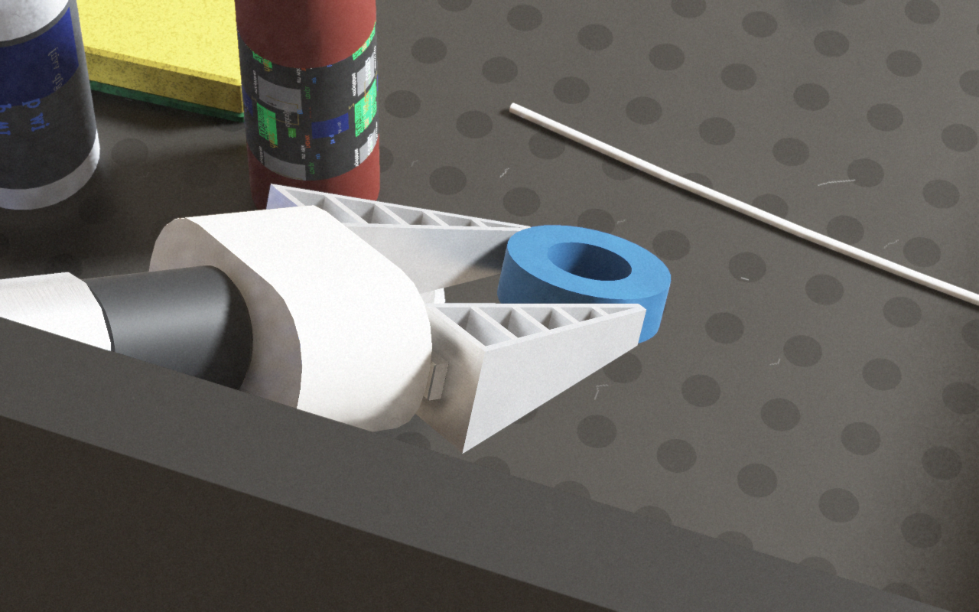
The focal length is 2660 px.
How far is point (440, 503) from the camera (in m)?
0.472
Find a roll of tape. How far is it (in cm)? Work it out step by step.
Pixel: (583, 271)
Edge pixels: (505, 254), (666, 300)
Apparent size = √((666 - 505)² + (300 - 254)²) = 167 px
True size ≈ 6.1 cm
Depth = focal length × true size / apparent size = 2660 × 6.1 / 167 = 97.2 cm
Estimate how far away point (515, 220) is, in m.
1.221
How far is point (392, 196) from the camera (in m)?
1.229
